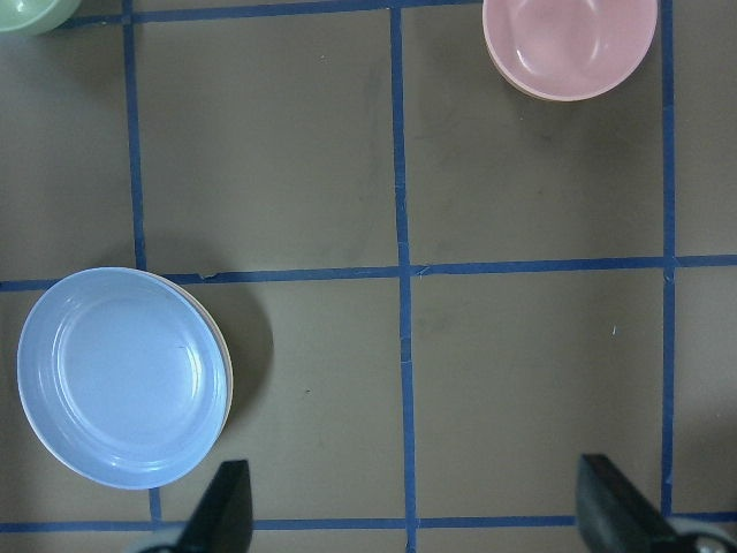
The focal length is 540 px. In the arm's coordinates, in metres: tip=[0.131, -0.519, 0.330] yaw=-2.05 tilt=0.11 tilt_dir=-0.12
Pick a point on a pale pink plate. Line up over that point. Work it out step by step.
Pale pink plate: at (564, 51)
Going straight down, the gripper lands at: (400, 336)
Offset right in the image ≈ 0.150 m
Offset up in the image ≈ 0.250 m
Image right, in the arm's axes = (cos(yaw), sin(yaw)) = (cos(-2.05), sin(-2.05)) = (-0.461, -0.887)
Image up, in the arm's axes = (-sin(yaw), cos(yaw)) = (0.887, -0.461)
Move = offset right × image right + offset up × image up = 0.150 × (-0.461, -0.887) + 0.250 × (0.887, -0.461) = (0.153, -0.248) m
Target = tip + move = (0.131, -0.519) + (0.153, -0.248) = (0.284, -0.767) m
Distance to move = √(0.153² + (-0.248)²) = 0.291 m
Lined up before the move (within 0.02 m)? 0.291 ≥ 0.02, so no
